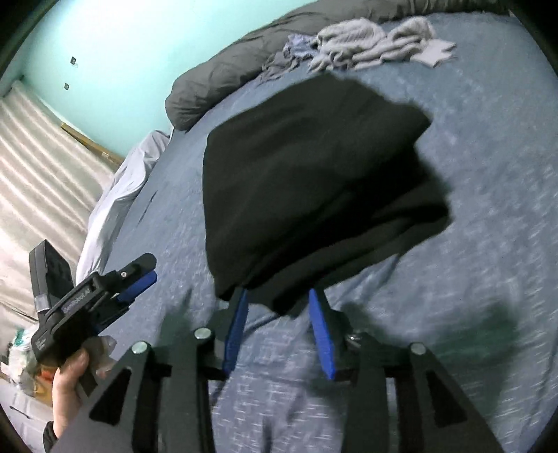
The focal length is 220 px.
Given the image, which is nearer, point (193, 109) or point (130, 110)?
point (193, 109)

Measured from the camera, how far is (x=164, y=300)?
0.29 meters

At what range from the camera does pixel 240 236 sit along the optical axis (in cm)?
15.3

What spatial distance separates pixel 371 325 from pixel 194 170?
0.51 meters

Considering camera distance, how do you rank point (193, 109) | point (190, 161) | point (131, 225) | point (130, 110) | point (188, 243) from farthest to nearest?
point (130, 110) → point (193, 109) → point (131, 225) → point (190, 161) → point (188, 243)

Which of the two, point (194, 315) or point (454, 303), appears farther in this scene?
point (194, 315)

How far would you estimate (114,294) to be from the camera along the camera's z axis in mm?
143

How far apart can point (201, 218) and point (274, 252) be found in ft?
0.74

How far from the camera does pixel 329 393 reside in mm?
122

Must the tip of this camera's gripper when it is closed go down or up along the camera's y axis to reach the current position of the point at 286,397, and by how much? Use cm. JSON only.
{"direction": "down", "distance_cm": 9.1}

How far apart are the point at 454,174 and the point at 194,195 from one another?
42.3 centimetres

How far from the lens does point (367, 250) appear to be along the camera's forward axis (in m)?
0.15

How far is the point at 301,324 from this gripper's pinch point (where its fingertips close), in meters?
0.05

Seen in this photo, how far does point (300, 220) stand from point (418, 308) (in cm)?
10.4

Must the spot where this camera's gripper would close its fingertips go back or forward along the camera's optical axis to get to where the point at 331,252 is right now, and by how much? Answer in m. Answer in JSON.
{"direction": "forward", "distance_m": 0.028}

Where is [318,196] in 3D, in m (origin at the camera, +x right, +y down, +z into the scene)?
(0.025, -0.027, 0.133)

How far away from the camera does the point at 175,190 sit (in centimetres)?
50.3

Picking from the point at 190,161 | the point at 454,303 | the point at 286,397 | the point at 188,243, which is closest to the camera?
the point at 454,303

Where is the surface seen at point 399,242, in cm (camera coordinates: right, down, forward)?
(9.3, 0.3, 14.6)

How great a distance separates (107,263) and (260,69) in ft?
3.19

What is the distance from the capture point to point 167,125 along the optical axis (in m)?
1.20

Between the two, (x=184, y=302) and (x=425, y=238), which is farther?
(x=184, y=302)

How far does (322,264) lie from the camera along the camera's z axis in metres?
0.16

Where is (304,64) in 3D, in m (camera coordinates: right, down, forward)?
(0.076, -0.533, 0.489)

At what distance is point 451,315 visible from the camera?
104 mm

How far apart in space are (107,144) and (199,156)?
164.7 cm

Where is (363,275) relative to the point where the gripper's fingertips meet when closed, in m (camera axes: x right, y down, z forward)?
(0.063, -0.008, 0.023)
